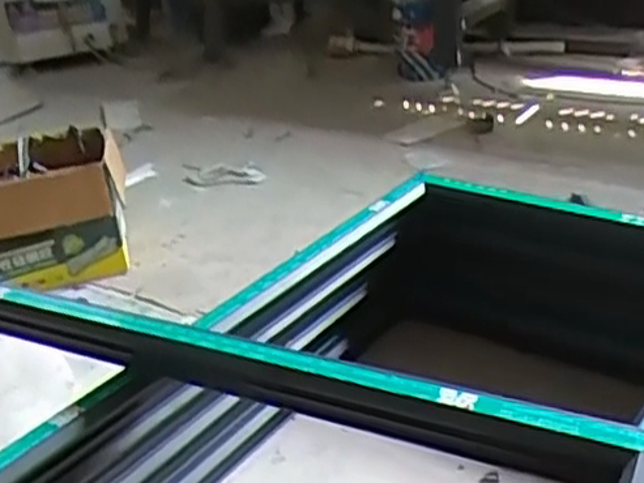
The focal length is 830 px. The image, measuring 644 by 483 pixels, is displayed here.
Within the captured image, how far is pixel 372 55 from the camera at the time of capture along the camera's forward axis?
2.759 metres

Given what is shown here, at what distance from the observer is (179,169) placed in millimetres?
2035

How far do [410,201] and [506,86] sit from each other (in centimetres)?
131.4

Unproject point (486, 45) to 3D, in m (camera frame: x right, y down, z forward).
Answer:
(0.534, -0.638, 2.697)

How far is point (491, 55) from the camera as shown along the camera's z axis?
8.731ft

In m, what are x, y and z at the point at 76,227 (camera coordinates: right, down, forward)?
(-0.477, -0.027, 1.619)

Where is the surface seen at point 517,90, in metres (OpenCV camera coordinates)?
(0.565, -0.435, 2.394)

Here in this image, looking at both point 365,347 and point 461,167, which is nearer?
point 365,347

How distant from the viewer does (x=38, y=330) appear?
945 millimetres

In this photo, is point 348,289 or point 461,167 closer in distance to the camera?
point 348,289

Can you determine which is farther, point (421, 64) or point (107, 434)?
point (421, 64)

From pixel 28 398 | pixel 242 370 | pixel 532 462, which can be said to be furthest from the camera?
pixel 28 398

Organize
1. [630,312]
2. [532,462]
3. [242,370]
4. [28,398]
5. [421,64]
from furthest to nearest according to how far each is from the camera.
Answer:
1. [421,64]
2. [28,398]
3. [630,312]
4. [242,370]
5. [532,462]

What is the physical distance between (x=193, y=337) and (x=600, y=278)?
62.3 centimetres

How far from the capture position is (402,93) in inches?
95.99

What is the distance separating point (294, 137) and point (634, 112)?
2.891 feet

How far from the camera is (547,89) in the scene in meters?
2.334

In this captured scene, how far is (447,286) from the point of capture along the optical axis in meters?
1.383

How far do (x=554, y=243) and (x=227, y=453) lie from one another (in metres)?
0.538

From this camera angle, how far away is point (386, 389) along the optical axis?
73.2 centimetres

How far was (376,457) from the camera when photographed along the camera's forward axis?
110.8 centimetres

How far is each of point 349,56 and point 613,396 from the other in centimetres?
173.0

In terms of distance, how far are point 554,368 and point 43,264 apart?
38.48 inches
